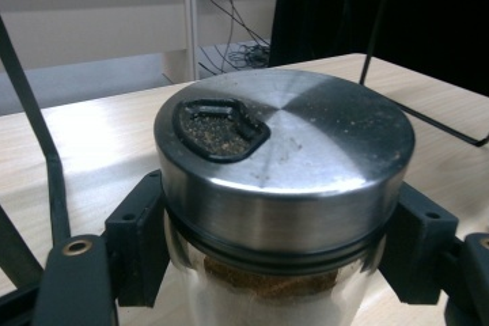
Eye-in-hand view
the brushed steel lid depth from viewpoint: 2.6 in.
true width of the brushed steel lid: 2.1 in.
